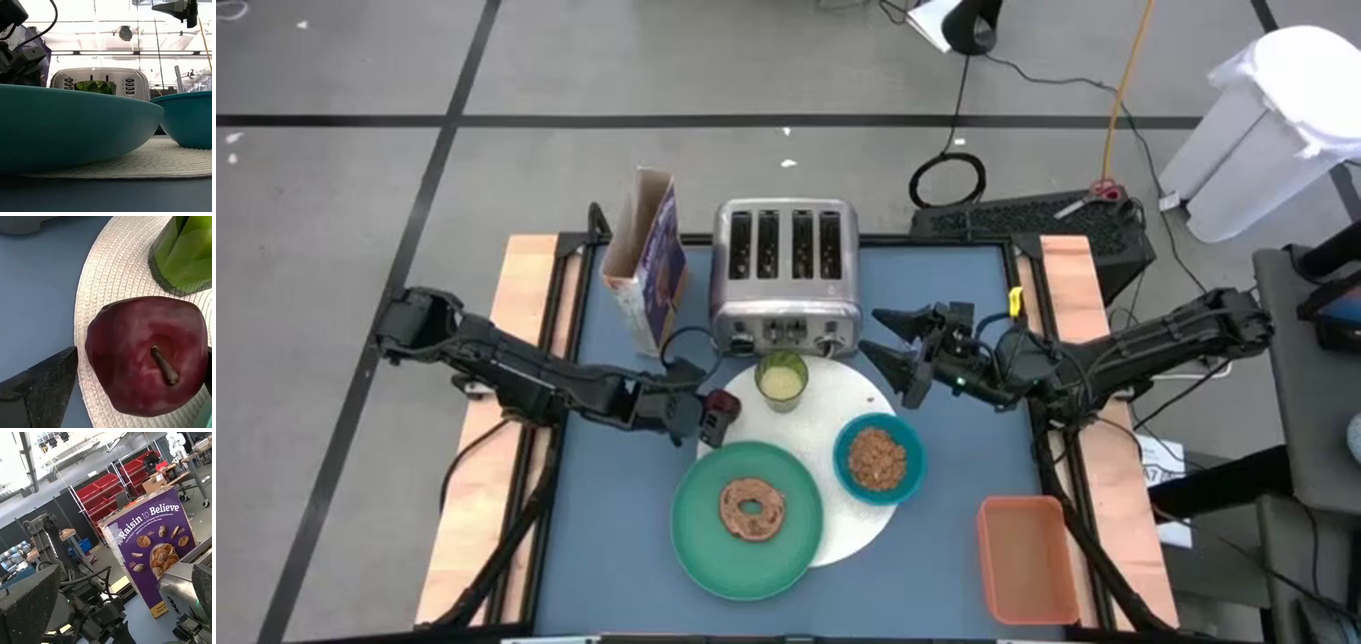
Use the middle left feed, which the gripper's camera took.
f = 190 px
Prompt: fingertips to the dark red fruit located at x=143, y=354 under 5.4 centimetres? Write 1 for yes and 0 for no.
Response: 1

